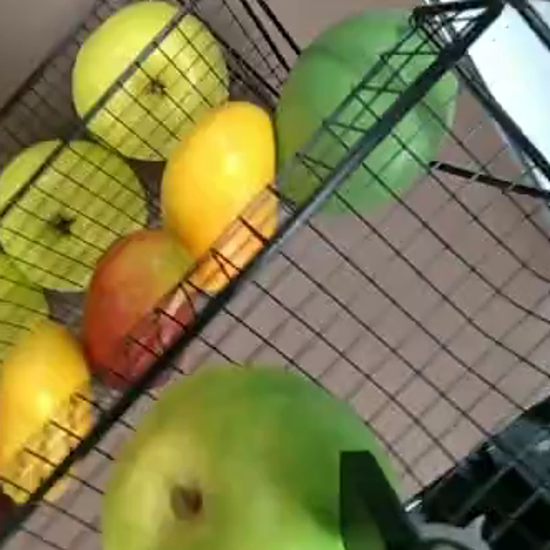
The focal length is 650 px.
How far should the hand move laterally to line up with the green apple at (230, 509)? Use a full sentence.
To be in line with the green apple at (230, 509), the fingertips should slide 1.8 centimetres right.
